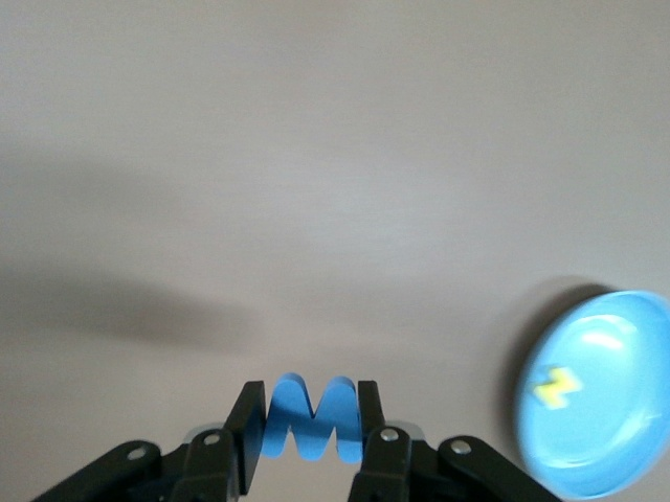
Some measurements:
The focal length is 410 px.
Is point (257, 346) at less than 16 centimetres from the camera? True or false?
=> False.
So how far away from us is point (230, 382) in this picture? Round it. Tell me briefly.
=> Depth: 27 centimetres.
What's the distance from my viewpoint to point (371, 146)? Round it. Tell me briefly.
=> Approximately 28 centimetres.
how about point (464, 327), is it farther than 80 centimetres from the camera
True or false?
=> False.
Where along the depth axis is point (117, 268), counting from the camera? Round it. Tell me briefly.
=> The camera is 24 centimetres from point (117, 268).
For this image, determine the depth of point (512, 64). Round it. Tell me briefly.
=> 31 centimetres or so.
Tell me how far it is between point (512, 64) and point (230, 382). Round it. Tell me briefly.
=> About 32 centimetres, straight-line.
